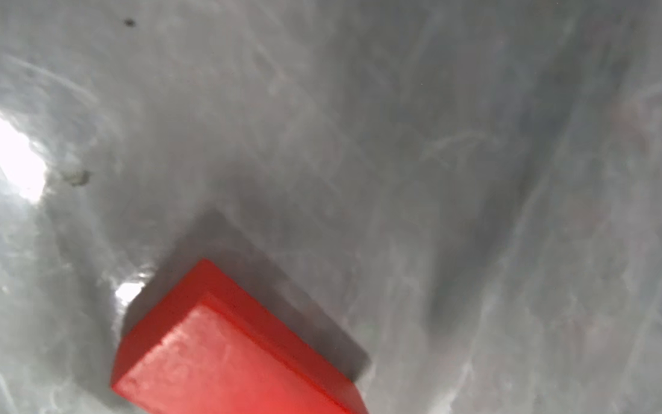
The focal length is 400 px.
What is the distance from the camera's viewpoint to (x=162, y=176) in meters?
0.08

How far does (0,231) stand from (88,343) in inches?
1.21

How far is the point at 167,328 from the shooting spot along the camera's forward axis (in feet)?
0.26

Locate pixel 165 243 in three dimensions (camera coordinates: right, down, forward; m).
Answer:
(-0.037, 0.008, 0.085)

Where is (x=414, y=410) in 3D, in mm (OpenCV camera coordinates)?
(26, 61, 128)

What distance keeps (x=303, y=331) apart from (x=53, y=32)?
0.08 metres

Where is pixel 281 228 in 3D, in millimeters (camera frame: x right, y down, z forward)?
(-12, 5, 92)

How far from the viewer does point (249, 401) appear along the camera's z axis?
90 millimetres

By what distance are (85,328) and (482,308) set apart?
105 mm

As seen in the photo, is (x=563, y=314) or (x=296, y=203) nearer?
(x=296, y=203)

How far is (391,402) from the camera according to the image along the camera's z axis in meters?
0.12

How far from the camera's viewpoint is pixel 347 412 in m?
0.10

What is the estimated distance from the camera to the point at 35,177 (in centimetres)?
7.3

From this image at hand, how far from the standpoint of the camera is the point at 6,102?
68 mm

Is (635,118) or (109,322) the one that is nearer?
(109,322)

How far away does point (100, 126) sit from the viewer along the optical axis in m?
0.07

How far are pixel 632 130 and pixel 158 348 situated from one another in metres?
0.12

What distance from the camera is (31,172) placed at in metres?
0.07

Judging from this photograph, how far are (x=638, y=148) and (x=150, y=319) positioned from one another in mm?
127

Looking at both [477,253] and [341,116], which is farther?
[477,253]

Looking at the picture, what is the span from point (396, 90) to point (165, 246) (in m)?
0.06
